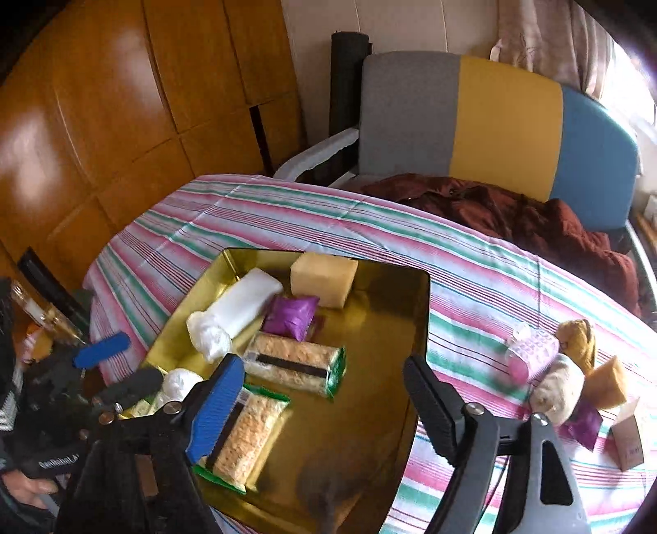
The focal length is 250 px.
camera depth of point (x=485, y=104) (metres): 0.56
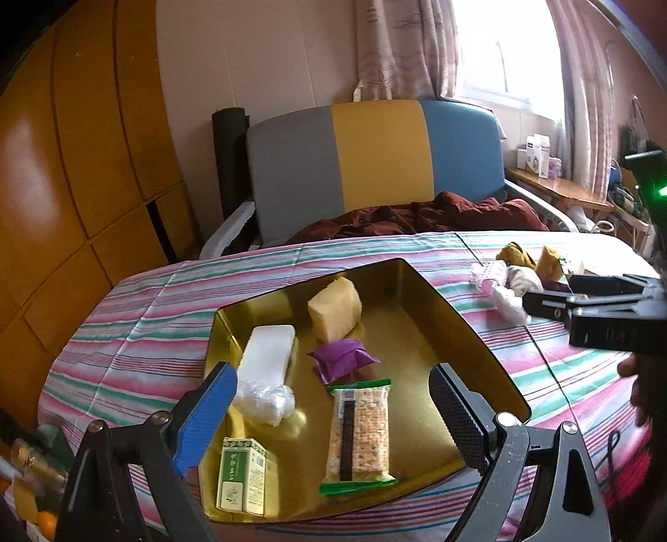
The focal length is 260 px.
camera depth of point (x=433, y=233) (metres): 0.51
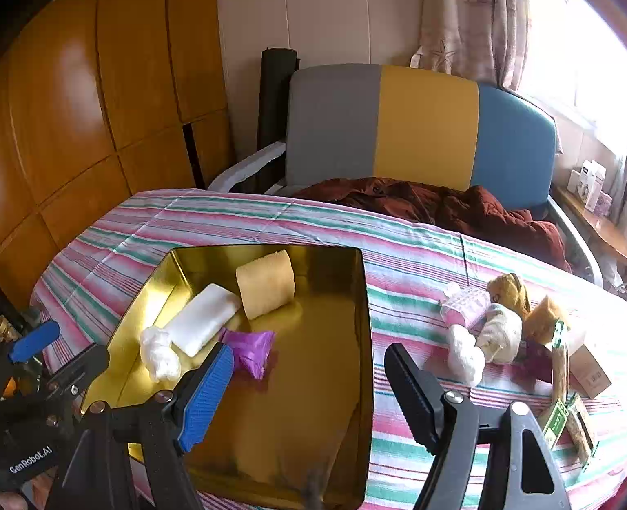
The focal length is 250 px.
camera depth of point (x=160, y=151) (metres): 0.87
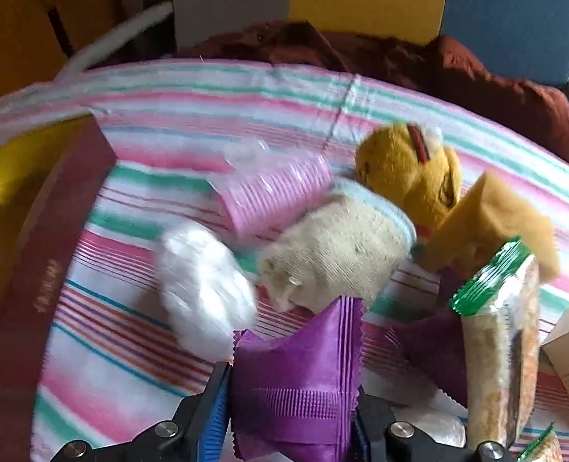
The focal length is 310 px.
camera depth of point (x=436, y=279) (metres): 0.18
